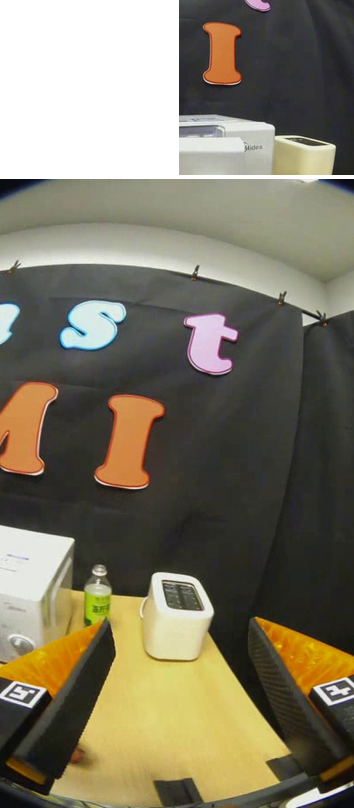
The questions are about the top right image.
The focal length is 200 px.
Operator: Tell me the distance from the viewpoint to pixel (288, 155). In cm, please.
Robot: 51.9
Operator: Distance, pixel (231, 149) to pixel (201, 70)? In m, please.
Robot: 0.660
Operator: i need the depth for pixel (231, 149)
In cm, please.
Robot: 12.9
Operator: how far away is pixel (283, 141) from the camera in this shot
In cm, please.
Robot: 56.0
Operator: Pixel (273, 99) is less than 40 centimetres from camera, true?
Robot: no
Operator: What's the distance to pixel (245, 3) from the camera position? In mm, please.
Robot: 917
